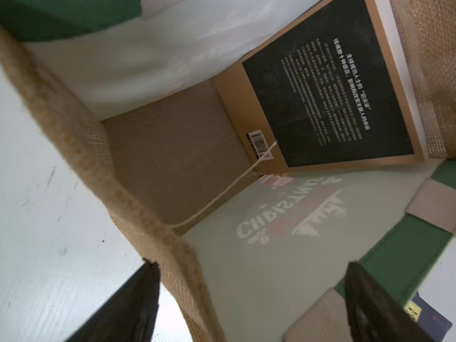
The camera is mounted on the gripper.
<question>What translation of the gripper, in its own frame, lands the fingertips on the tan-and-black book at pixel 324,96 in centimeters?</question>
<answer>7.0 cm right, then 2.2 cm up, then 16.0 cm forward</answer>
